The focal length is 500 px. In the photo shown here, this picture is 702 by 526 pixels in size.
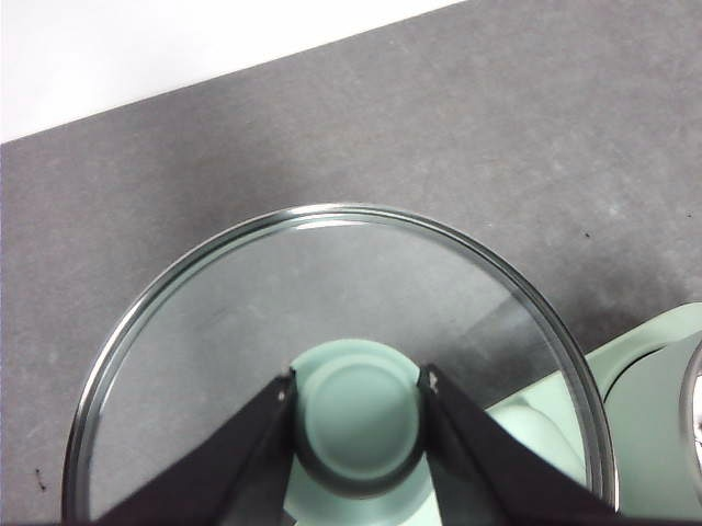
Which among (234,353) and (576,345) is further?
(234,353)

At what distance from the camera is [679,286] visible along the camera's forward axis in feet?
1.40

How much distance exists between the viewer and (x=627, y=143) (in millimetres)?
482

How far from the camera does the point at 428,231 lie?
0.18 metres

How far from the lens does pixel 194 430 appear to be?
34.8 cm

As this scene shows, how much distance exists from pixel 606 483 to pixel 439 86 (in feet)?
1.39

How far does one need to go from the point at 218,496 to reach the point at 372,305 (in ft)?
1.06

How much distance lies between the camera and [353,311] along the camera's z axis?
392 millimetres

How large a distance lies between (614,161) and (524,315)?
371 mm

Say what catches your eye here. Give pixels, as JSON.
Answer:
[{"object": "glass lid", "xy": [330, 275]}]

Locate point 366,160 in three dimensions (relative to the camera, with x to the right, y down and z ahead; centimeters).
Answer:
(0.7, -9.4, 45.1)

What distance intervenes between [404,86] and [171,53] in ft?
0.70

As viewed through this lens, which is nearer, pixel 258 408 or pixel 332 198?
pixel 258 408

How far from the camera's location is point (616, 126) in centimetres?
48.9

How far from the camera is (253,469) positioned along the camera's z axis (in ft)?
0.28

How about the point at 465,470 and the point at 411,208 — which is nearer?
the point at 465,470

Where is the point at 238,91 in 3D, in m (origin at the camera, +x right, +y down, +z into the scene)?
(-0.113, -0.161, 0.467)

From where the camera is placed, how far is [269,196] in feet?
1.40
